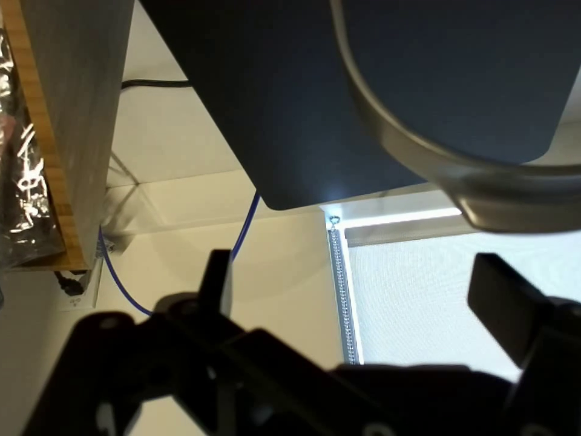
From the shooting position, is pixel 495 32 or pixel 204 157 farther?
pixel 204 157

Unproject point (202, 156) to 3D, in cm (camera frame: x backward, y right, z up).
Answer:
(-80.2, -16.1, 11.2)

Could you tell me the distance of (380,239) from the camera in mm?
848

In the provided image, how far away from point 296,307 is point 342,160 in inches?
18.39

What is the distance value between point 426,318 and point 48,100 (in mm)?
709

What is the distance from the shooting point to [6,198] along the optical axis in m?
0.211

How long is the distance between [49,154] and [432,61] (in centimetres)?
19.5

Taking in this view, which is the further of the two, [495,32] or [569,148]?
[569,148]

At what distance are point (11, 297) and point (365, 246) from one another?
0.660 meters

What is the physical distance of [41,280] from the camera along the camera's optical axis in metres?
0.793

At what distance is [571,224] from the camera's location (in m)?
0.141

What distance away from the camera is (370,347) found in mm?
760

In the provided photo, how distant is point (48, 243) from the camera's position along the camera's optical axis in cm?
22.2

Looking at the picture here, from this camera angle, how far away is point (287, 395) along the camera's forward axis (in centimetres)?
7.9

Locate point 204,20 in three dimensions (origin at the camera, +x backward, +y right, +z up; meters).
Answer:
(-0.202, -0.039, 0.091)

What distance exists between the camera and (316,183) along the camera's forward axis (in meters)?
0.322

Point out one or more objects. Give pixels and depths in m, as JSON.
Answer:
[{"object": "curved handle", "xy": [445, 169], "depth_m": 0.137}]
